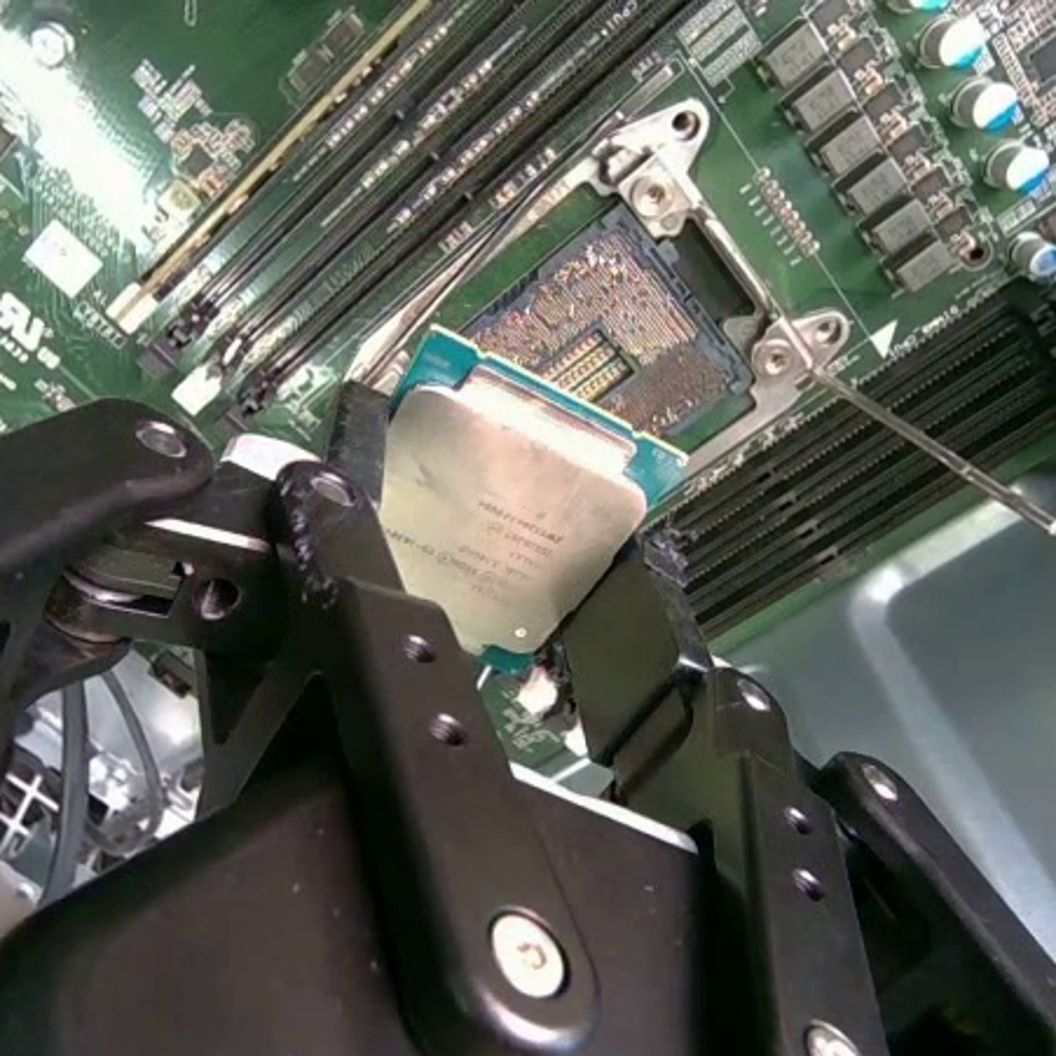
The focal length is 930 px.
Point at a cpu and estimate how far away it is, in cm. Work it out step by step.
Location: (518, 502)
Endpoints: (387, 448), (606, 566)
Apparent span = sqrt((606 - 387)**2 + (566 - 448)**2) = 249 px
Actual span ~ 3.9 cm
Depth = focal length * actual span / apparent span = 930 * 3.9 / 249 = 14.6 cm
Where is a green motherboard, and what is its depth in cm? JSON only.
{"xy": [87, 165], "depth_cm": 19.0}
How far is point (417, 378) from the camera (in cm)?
13.7
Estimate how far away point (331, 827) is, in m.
0.073
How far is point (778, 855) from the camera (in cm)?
8.7
